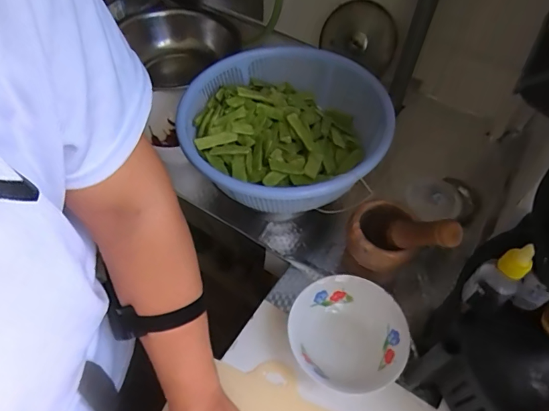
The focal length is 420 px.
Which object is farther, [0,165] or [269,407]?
[269,407]

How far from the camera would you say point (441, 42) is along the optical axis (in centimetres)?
85.1

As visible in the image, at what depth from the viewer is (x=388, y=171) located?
719mm

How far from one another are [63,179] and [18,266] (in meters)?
0.07

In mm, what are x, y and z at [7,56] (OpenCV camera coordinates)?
(-138, -77, 215)

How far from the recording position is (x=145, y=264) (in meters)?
0.38

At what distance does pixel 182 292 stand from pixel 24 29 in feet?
0.86

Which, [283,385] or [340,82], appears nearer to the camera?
[283,385]

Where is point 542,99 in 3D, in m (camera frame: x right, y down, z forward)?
(0.315, -0.125, 0.488)

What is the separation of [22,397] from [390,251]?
424mm

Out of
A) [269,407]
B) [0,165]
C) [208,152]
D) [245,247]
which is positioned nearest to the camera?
[0,165]

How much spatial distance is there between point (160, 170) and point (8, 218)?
15.9 centimetres

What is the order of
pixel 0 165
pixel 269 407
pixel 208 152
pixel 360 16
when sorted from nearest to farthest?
pixel 0 165 → pixel 269 407 → pixel 208 152 → pixel 360 16

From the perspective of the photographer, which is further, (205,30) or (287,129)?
(205,30)

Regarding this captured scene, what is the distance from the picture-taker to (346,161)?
0.63 m

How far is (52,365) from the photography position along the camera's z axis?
0.32 meters

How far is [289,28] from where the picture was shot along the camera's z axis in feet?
3.01

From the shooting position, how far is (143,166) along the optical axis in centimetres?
36.1

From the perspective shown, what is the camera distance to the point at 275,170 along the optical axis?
0.59 meters

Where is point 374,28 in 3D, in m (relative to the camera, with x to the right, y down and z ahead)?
(0.190, -0.338, 0.791)

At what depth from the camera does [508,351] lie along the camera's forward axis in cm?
60.2

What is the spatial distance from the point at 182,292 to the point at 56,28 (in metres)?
0.26

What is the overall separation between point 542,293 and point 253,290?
642mm
